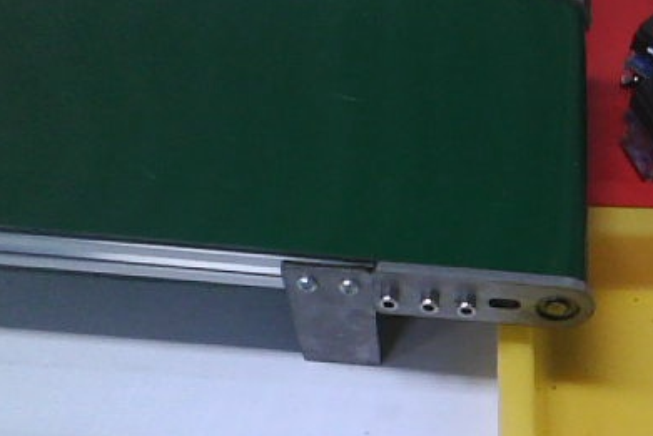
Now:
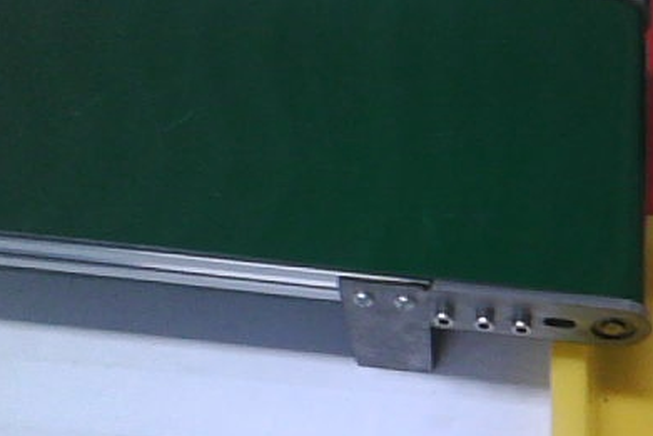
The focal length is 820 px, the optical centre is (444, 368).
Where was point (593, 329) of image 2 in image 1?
[538, 310]
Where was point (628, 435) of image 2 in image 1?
[578, 422]
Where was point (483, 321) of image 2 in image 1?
[428, 303]
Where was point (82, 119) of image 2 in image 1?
[18, 109]
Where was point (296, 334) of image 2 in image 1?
[241, 330]
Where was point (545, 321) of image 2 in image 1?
[490, 302]
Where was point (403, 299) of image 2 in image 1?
[347, 283]
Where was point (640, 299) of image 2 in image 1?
[583, 278]
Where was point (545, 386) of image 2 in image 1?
[492, 375]
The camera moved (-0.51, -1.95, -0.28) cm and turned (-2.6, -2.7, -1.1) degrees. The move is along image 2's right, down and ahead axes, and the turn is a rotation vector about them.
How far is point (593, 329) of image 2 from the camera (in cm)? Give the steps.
In image 1: (538, 310)
Lens distortion: small
Corrected for the turn = (538, 310) rotated by (2.6, 2.7, 1.1) degrees = (579, 274)
Parallax in y = 274 - 329 = -55 px
Pixels from centre = 274 - 368 = -94 px
Depth = (focal length × move down - pixels from centre × move ahead) / parallax = (820 × (-1.95) - (-94) × (-0.28)) / (-55) = (-1599 - 26.32) / (-55) = -1625.32 / (-55) = 29.6 cm
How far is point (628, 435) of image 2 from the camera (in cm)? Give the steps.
In image 1: (578, 422)
Lens distortion: small
Corrected for the turn = (578, 422) rotated by (2.6, 2.7, 1.1) degrees = (617, 388)
Parallax in y = 388 - 435 = -47 px
Pixels from centre = 388 - 368 = 20 px
Depth = (focal length × move down - pixels from centre × move ahead) / parallax = (820 × (-1.95) - 20 × (-0.28)) / (-47) = (-1599 - (-5.6)) / (-47) = -1593.4 / (-47) = 33.9 cm
